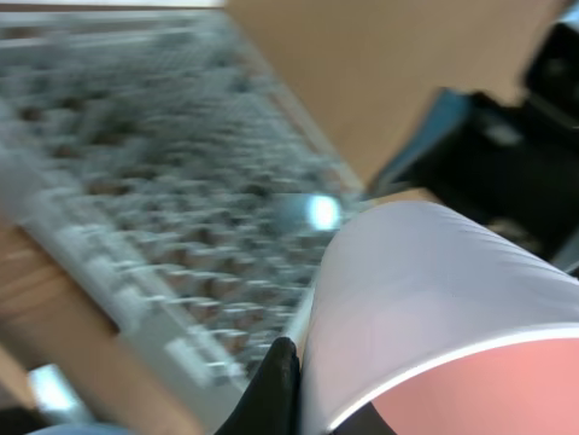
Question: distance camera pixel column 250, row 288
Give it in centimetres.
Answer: About 56.8 cm.

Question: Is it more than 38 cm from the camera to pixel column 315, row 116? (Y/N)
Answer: Y

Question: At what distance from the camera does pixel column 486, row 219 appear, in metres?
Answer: It's about 0.227 m away.

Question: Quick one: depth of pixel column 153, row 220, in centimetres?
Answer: The depth is 50.6 cm.

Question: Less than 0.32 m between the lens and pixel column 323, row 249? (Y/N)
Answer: N

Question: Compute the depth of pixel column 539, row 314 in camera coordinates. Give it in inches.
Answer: Roughly 2.1 in.

